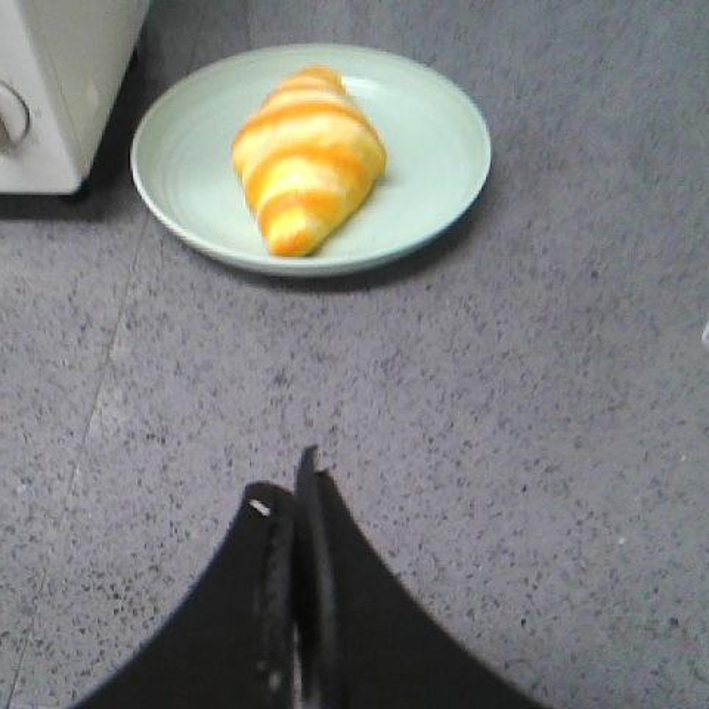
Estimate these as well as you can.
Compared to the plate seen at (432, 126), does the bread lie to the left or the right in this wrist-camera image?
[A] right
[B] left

B

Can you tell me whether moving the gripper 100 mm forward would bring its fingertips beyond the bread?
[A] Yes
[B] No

B

